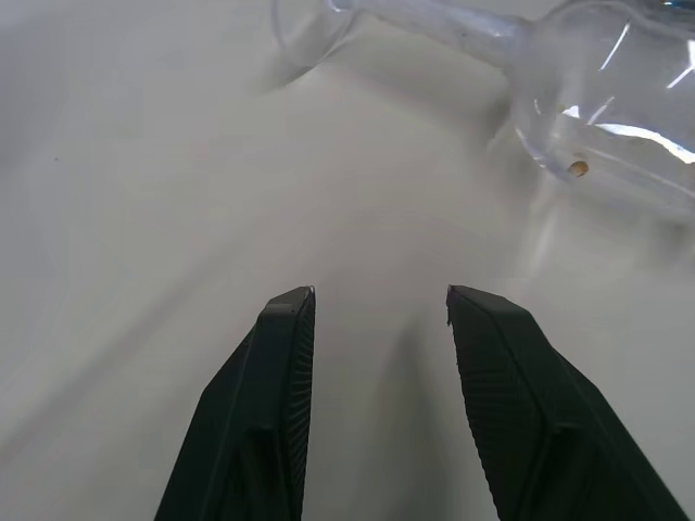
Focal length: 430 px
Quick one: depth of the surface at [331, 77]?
0.180 m, roughly.
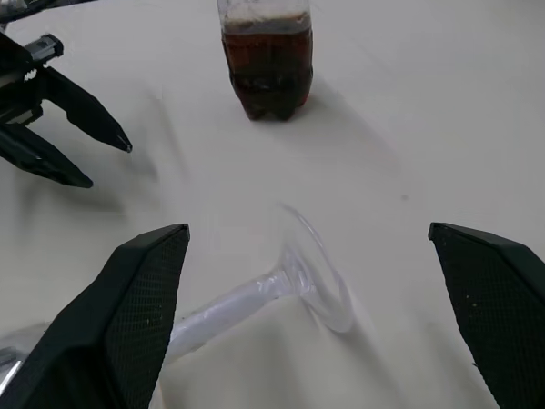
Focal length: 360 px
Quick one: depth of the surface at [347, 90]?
0.309 m, roughly.
